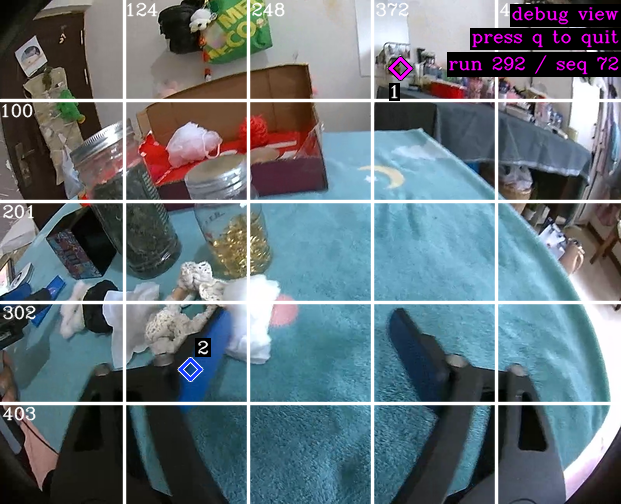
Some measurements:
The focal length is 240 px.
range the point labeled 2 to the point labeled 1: 1.427 m
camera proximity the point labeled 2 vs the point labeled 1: the point labeled 2
